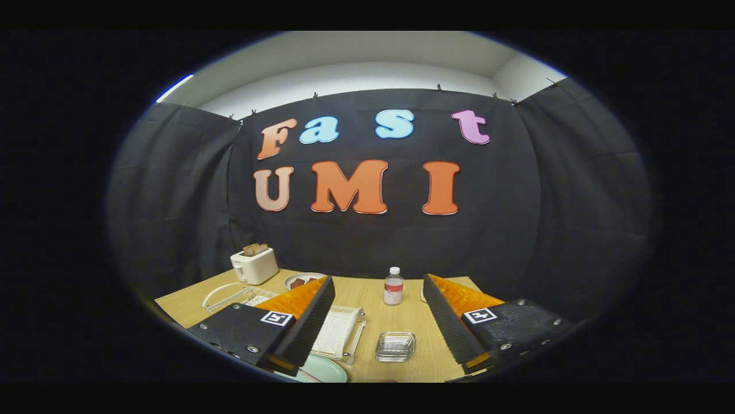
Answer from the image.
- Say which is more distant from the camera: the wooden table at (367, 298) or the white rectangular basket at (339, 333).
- The wooden table.
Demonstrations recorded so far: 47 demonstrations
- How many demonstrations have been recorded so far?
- 47 demonstrations
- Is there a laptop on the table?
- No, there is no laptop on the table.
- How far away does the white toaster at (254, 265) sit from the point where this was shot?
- 23.6 in.
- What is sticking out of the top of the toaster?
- Slices of bread
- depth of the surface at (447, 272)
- 30.7 in.
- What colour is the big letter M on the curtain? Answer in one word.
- Orange
